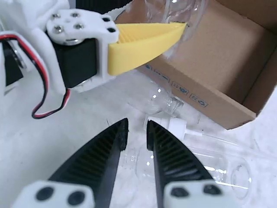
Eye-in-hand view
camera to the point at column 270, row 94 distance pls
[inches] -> 6.6
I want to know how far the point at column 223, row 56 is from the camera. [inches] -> 9.5
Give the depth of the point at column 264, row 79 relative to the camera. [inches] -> 8.1
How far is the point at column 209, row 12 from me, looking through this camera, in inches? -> 10.3
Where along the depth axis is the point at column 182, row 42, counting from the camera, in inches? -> 9.6
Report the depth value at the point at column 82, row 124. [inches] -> 8.4
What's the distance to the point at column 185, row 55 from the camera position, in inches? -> 9.5
